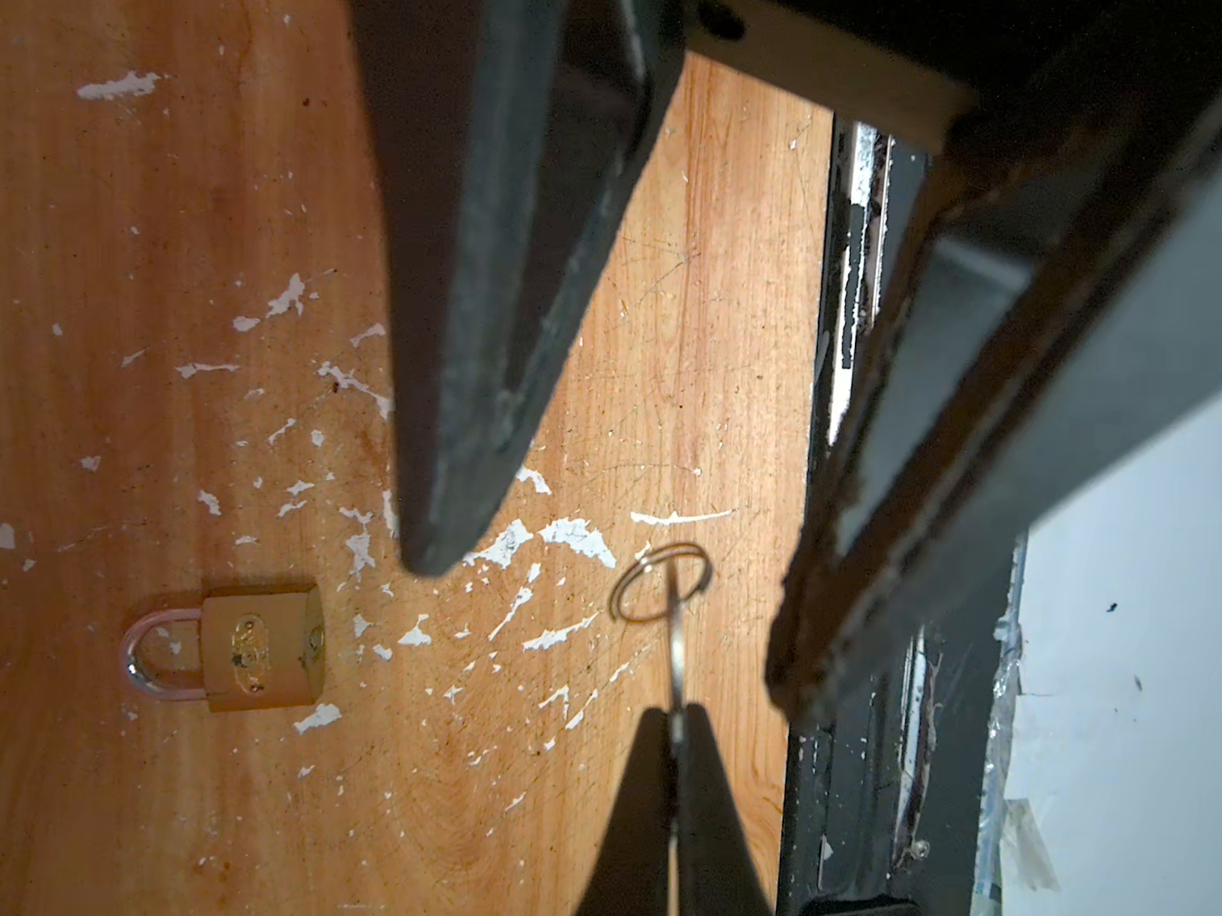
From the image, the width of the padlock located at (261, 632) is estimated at 5 cm.
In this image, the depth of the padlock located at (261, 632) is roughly 22 cm.
